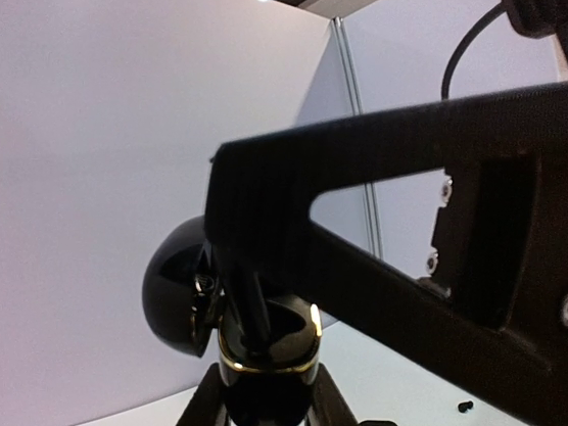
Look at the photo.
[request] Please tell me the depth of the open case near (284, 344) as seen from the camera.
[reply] 7.0 cm
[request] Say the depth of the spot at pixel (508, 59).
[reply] 67.2 cm
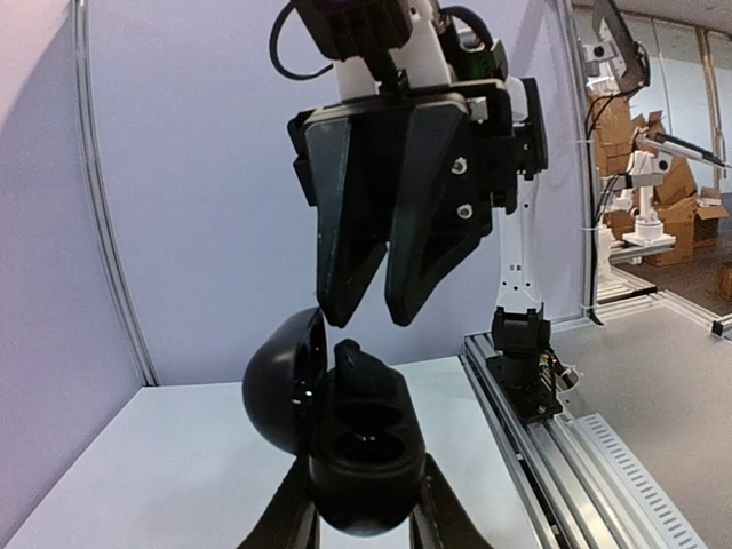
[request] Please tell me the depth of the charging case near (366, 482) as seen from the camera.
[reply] 6.4 cm
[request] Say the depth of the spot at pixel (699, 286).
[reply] 241.1 cm
